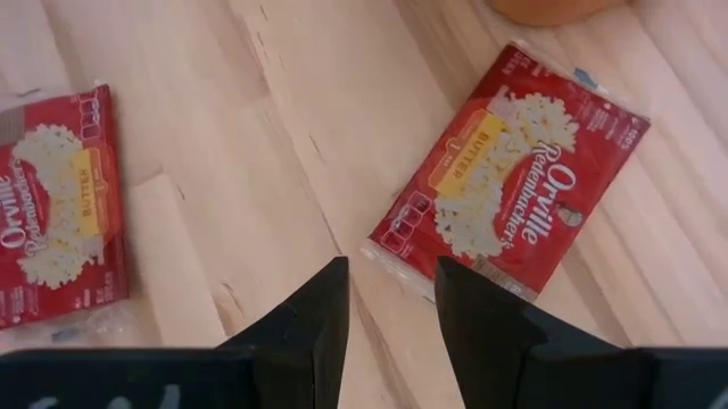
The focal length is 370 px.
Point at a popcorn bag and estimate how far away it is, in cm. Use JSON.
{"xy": [491, 209], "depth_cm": 22.8}
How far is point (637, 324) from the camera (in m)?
0.224
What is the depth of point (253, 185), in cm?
25.5
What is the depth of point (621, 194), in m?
0.236
